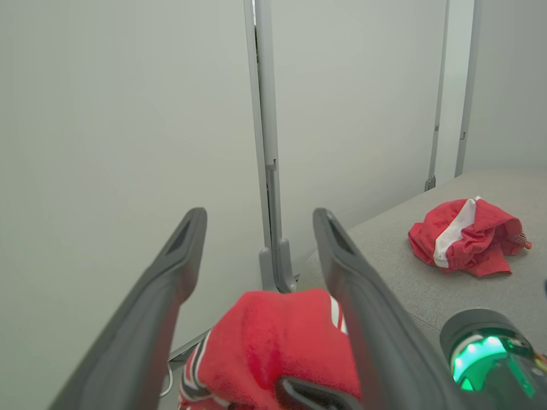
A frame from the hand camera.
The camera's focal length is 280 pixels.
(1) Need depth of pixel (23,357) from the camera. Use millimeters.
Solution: ~515 mm
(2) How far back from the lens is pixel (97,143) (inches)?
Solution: ~20.2 in
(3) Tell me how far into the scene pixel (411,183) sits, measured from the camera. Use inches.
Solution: ~55.2 in
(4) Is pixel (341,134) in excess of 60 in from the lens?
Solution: no
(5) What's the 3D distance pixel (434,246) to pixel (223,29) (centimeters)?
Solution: ~62.2 cm
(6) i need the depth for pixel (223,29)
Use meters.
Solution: ~0.611 m
